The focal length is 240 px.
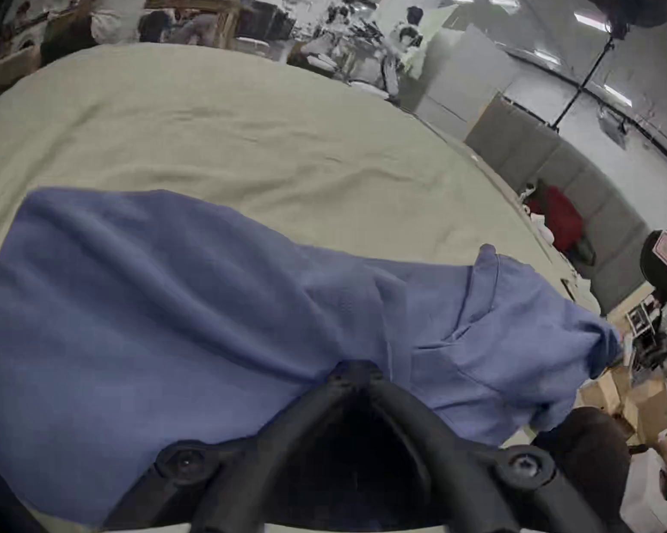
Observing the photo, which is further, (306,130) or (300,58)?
(300,58)

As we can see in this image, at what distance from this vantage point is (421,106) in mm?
2555

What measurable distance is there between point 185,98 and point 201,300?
311 mm

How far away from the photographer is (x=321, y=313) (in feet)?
0.398

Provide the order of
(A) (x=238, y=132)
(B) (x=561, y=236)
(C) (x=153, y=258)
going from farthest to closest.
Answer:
(B) (x=561, y=236) > (A) (x=238, y=132) > (C) (x=153, y=258)

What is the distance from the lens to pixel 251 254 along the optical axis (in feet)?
0.401

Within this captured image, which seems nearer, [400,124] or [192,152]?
[192,152]

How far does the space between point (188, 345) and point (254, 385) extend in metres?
0.039

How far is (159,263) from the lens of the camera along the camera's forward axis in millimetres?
109

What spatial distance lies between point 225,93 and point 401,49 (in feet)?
9.225

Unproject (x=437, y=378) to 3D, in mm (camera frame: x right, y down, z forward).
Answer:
(62, 69, 131)

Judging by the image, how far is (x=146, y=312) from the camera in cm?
10.1

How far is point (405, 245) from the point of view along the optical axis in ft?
0.711

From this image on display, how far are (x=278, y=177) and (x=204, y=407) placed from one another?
183 millimetres

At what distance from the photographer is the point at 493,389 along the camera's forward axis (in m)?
0.126

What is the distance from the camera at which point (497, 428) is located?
0.376ft

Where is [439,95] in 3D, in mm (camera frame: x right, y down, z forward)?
(1299, -2182, 2414)

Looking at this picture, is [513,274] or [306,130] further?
[306,130]

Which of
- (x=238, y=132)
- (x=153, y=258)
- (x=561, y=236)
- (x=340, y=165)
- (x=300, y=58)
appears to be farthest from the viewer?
(x=300, y=58)

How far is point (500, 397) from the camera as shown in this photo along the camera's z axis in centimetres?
12.4

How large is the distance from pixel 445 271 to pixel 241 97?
38.0 centimetres

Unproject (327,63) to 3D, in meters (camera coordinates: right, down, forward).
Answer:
(-0.153, -2.845, 2.671)

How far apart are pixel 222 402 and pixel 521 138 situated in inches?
50.94
